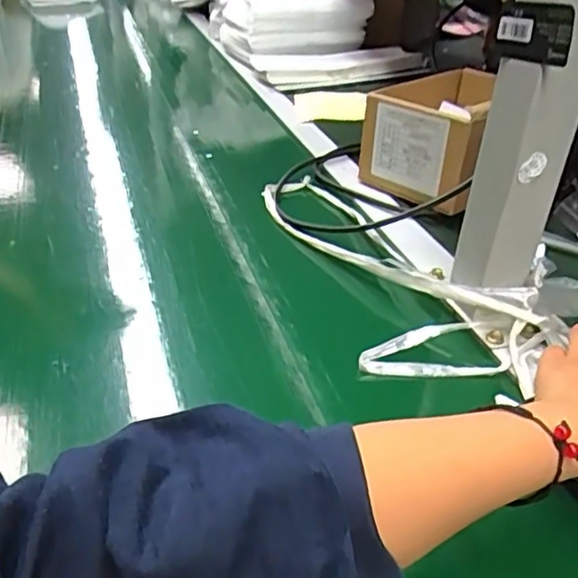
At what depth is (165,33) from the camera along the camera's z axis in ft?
5.476

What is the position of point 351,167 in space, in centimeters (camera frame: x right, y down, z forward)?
(6.8, -13.2, 69.9)

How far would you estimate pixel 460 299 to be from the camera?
45.1 centimetres

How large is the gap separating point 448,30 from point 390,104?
0.629 m

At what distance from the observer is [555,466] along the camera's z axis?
25.5 centimetres

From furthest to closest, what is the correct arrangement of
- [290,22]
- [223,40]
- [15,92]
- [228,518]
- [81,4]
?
[15,92] > [81,4] > [223,40] > [290,22] > [228,518]

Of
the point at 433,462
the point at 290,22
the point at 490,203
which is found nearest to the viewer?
the point at 433,462

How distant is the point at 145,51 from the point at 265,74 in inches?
28.26

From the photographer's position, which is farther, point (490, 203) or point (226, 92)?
point (226, 92)

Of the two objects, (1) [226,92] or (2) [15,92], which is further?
(2) [15,92]

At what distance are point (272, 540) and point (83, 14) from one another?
1595mm

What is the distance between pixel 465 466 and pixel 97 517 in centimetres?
14.8

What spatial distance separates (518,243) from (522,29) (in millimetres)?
132

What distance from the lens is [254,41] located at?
37.63 inches

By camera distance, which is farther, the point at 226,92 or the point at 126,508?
the point at 226,92

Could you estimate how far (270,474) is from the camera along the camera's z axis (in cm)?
17.9

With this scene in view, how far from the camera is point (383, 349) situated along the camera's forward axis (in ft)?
1.385

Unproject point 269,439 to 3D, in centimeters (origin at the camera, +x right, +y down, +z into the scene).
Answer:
(-0.6, 4.6, 18.9)

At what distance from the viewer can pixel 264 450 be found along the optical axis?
186 mm

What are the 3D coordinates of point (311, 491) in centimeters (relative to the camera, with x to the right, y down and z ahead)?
(0.6, 5.9, 17.9)

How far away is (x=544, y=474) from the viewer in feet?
0.840

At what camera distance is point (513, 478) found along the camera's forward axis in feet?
0.831

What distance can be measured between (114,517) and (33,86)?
170.5 centimetres
